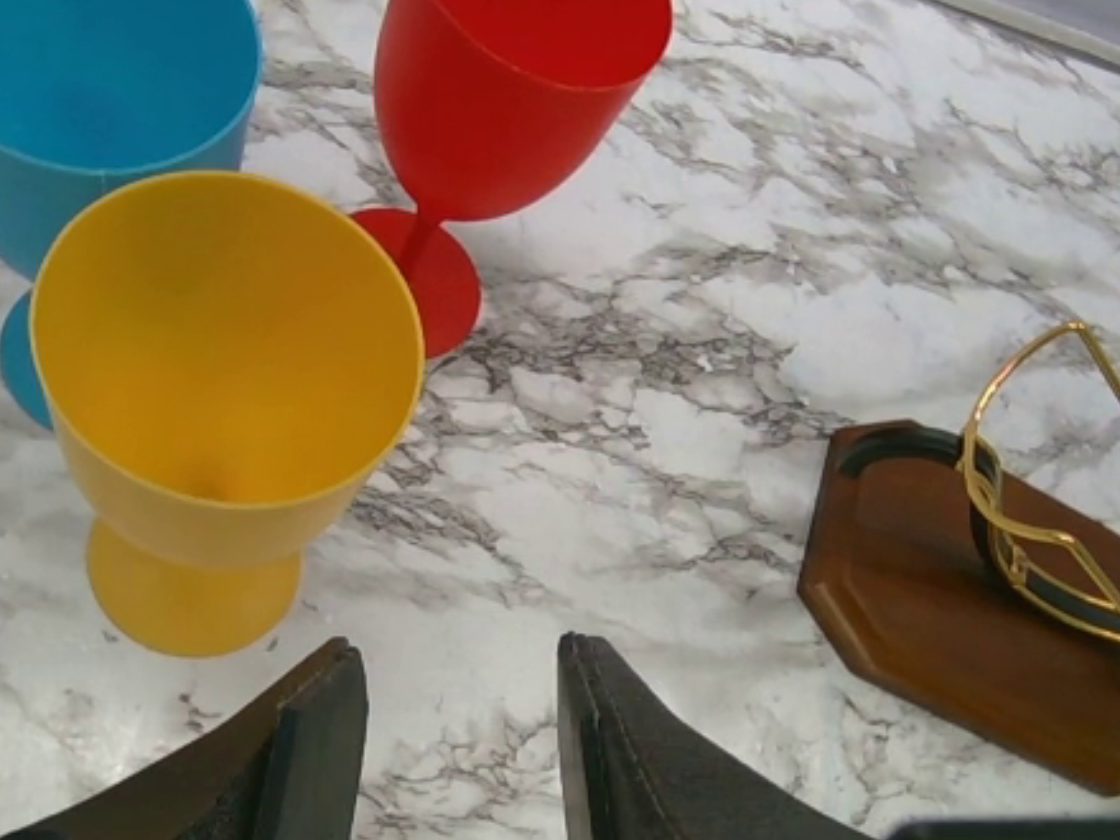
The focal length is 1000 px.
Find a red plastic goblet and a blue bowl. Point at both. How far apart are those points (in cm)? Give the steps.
Red plastic goblet: pixel (530, 16), depth ≈ 32.7 cm
Blue bowl: pixel (77, 47), depth ≈ 28.0 cm
Gap across the image ≈ 13.4 cm
Depth gap = 32.7 − 28.0 = 4.7 cm
Total distance = √(gap across the image² + depth gap²) = √(13.4² + 4.7²) = 14.2 cm
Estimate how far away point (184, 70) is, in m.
0.276
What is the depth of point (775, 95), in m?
0.554
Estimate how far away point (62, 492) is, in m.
0.354
